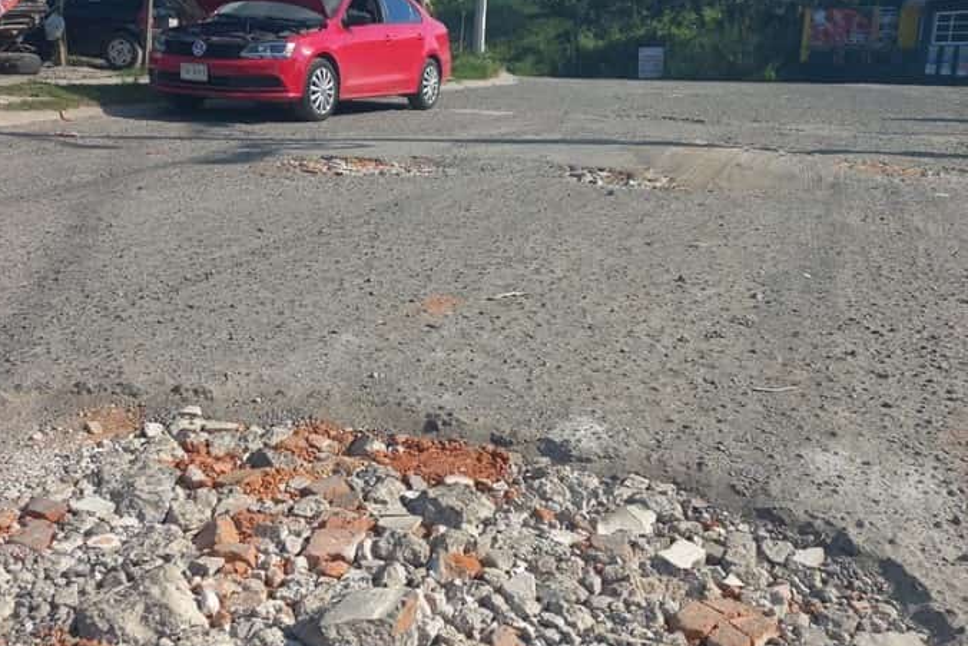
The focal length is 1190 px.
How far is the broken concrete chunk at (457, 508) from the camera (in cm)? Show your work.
Endpoints: (410, 501), (495, 511)
Real size ≈ 24.0 cm
Apparent size = √((495 − 410)² + (511 − 501)²) = 86 px
Distance from the camera = focal length × real size / apparent size = 1190 × 24.0 / 86 = 332.1 cm
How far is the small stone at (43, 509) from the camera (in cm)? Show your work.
Endpoints: (25, 504), (67, 513)
Real size ≈ 11.7 cm
Apparent size = √((67 − 25)² + (513 − 504)²) = 43 px
Distance from the camera = focal length × real size / apparent size = 1190 × 11.7 / 43 = 323.8 cm
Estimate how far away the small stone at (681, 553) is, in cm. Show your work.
Endpoints: (657, 557), (706, 557)
Real size ≈ 13.0 cm
Apparent size = 706 − 657 = 49 px
Distance from the camera = focal length × real size / apparent size = 1190 × 13.0 / 49 = 315.7 cm
